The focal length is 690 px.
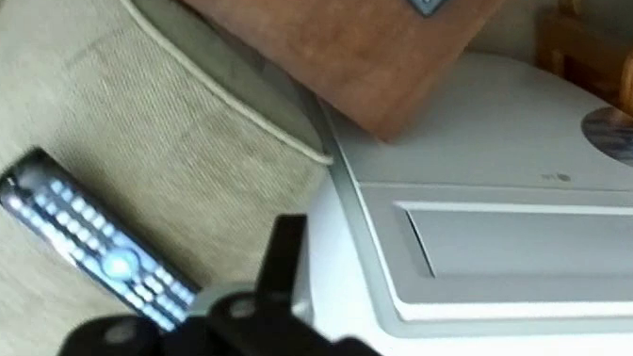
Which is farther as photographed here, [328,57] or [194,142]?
[328,57]

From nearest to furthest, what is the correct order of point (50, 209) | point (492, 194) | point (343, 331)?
point (50, 209) < point (343, 331) < point (492, 194)

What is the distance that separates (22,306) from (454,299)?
33.6cm

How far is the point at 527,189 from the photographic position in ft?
2.22

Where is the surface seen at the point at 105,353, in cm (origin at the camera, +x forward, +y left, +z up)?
(10.5, 3.0, -2.6)

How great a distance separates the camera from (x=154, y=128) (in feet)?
1.75

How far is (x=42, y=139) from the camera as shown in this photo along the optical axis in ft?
1.77

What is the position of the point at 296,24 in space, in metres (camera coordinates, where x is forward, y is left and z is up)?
(0.640, 0.018, 0.143)

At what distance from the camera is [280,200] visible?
0.58m

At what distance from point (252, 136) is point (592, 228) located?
330mm

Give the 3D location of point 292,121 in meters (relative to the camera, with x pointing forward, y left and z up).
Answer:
(0.590, 0.020, 0.048)

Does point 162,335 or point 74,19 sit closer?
point 162,335

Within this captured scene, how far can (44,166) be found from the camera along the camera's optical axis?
1.652 feet

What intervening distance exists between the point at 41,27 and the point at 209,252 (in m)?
0.23

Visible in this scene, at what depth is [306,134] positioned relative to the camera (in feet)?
1.96

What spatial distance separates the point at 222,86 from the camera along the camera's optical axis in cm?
54.2

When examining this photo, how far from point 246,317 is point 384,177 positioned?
0.55 metres

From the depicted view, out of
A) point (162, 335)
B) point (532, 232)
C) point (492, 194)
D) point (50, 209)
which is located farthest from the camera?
point (492, 194)

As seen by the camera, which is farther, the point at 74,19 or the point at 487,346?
the point at 74,19

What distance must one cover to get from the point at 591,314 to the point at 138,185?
0.37 m

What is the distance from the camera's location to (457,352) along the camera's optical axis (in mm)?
511

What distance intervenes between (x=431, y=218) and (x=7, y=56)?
38.5cm

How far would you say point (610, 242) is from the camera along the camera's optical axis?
62.1 cm
